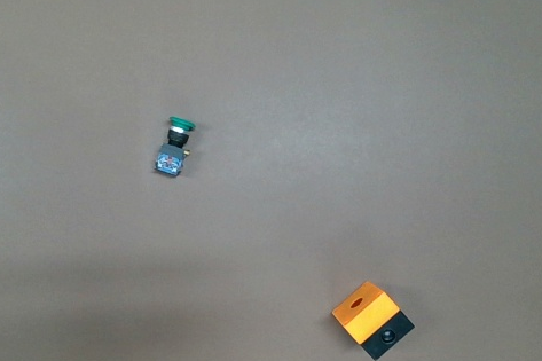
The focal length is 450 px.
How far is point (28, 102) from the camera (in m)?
0.639
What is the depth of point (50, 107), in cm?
64.0
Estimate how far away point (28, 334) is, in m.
0.671
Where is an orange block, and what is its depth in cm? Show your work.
Pixel: (368, 308)
Endpoints: (345, 329), (385, 293)
Span in pixels = sqrt((385 - 345)**2 + (329 - 293)**2) = 54 px
Physical span ~ 7.1 cm
Depth = focal length * physical span / span in pixels = 450 * 7.1 / 54 = 59.2 cm
